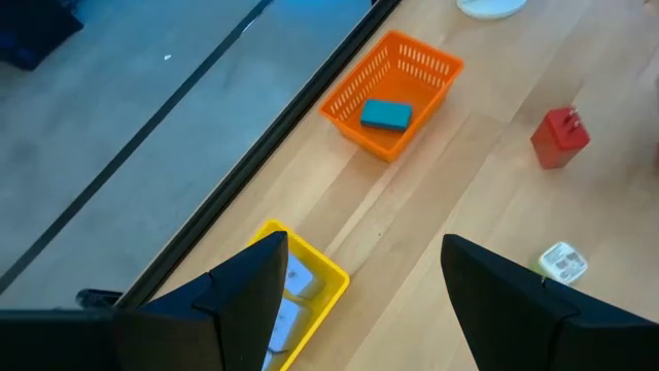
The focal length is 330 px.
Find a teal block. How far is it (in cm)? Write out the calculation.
Position in the image: (386, 113)
Edge pixels: (384, 129), (388, 101)
Apparent size = √((388 − 384)² + (129 − 101)²) = 28 px
Actual size ≈ 3.8 cm
Distance from the camera = focal length × actual size / apparent size = 330 × 3.8 / 28 = 44.8 cm
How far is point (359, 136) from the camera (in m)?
0.397
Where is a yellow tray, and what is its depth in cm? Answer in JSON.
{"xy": [309, 294], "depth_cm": 35.6}
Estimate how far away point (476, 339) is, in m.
0.085
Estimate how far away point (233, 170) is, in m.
0.451
